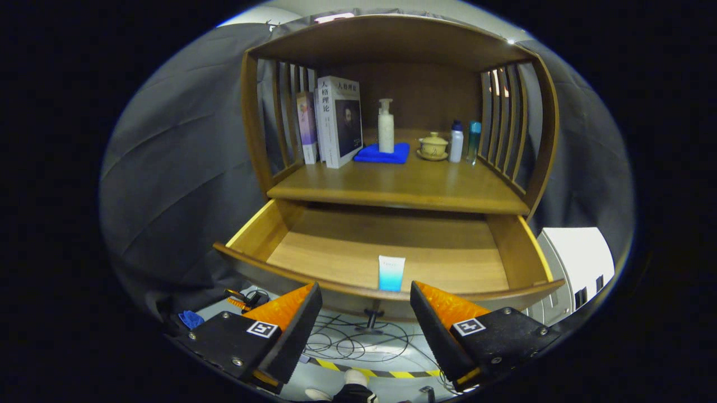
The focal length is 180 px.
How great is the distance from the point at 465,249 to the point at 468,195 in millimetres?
133

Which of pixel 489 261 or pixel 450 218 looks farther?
pixel 450 218

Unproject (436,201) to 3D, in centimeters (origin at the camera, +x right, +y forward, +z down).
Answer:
(11.8, 28.1, -1.5)

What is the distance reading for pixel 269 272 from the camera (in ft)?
0.626

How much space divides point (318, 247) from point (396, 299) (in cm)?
24.0

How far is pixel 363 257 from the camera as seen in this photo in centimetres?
33.5

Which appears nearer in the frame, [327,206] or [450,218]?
[450,218]

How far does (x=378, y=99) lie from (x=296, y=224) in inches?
19.53

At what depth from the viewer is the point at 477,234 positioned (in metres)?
0.365

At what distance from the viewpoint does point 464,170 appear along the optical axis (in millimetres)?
395

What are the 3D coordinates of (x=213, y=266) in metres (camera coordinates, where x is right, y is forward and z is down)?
(-0.753, 0.640, 0.332)

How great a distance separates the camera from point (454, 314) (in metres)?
0.081

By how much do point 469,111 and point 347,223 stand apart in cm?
55.0

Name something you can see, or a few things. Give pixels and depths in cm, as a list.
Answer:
- folded blue cloth (377, 157): 45.3 cm
- lidded teacup (433, 147): 42.9 cm
- wooden drawer (255, 229): 29.1 cm
- white pump bottle (386, 125): 44.0 cm
- countertop stand books (335, 120): 37.2 cm

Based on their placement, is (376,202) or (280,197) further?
(280,197)

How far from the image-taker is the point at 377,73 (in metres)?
0.426

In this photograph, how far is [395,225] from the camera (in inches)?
16.33

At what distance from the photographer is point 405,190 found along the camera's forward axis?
0.316 meters
